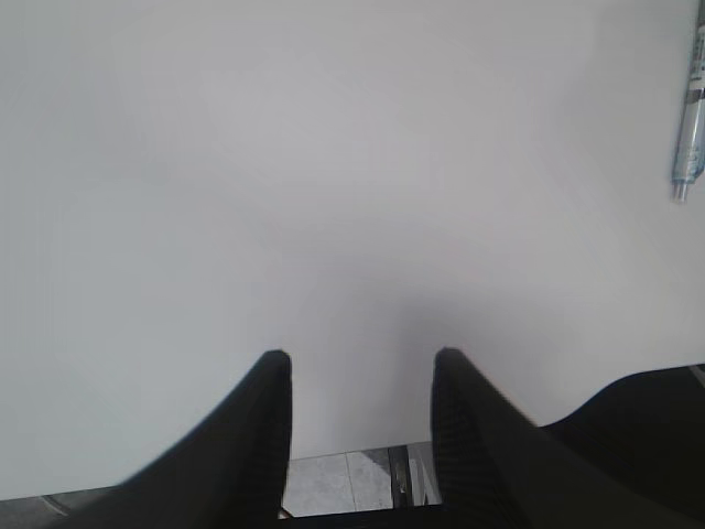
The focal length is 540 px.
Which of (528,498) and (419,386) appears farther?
(419,386)

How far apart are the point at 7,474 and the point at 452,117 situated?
0.34 meters

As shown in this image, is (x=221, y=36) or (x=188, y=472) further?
(x=221, y=36)

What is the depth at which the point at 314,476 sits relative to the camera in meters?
1.12

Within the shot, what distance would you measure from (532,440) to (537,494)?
0.01 m

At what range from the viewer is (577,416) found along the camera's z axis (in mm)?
320

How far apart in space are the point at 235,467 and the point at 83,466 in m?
0.31

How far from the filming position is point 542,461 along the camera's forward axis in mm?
76

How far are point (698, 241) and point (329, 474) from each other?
0.97m

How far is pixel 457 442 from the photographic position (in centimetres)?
9.9

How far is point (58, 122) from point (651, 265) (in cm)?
34.7

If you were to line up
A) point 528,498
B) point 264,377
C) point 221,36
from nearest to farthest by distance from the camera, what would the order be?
point 528,498, point 264,377, point 221,36

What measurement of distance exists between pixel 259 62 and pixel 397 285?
14.9cm

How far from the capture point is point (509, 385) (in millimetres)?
319

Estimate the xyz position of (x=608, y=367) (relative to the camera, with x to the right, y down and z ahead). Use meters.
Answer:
(0.149, 0.070, 0.317)

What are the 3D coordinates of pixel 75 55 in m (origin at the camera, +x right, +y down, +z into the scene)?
(-0.156, -0.108, 0.307)

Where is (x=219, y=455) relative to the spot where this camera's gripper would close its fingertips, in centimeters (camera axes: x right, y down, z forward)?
(-2.1, -0.2, -4.3)

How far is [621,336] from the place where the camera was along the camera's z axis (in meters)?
0.32

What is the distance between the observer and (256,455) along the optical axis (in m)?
0.08

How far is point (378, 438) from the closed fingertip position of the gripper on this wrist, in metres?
0.22

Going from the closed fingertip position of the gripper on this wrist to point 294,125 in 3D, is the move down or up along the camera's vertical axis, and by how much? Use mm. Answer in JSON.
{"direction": "up", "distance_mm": 101}

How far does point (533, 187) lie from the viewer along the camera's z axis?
30.8cm

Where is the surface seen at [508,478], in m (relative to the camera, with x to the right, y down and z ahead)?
(0.020, 0.030, 0.072)

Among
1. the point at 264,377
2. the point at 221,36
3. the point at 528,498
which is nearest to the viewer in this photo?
the point at 528,498

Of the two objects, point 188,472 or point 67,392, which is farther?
point 67,392

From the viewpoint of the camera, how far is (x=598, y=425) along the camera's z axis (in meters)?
0.33

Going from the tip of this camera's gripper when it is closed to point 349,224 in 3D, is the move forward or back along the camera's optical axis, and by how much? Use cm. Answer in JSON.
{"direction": "forward", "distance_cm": 19.1}
